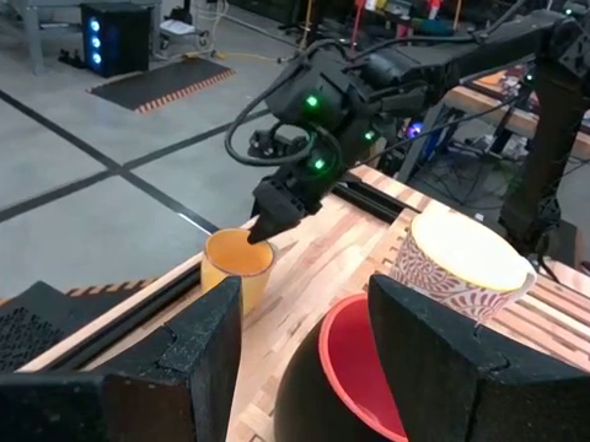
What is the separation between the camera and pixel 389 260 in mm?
456

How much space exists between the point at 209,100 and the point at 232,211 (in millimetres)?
1686

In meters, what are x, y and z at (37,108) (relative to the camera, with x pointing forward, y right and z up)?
(2.632, -1.784, 0.779)

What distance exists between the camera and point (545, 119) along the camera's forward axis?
573 millimetres

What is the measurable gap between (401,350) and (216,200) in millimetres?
2244

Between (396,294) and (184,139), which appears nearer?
(396,294)

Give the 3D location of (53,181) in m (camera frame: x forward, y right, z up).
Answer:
(2.053, -1.300, 0.215)

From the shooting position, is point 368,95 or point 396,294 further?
point 368,95

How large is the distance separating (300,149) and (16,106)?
2.948 meters

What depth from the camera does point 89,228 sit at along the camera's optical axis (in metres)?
1.823

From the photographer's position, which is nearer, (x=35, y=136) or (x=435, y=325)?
(x=435, y=325)

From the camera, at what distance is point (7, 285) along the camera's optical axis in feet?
4.805

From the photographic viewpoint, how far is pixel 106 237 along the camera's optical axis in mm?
1804

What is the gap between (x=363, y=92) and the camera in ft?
1.396

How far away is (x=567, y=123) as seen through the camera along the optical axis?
1.810ft

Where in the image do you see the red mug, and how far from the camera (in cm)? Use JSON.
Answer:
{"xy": [347, 367], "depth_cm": 24.6}

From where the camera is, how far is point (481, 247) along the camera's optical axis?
0.306m

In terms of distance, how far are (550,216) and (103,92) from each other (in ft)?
10.758
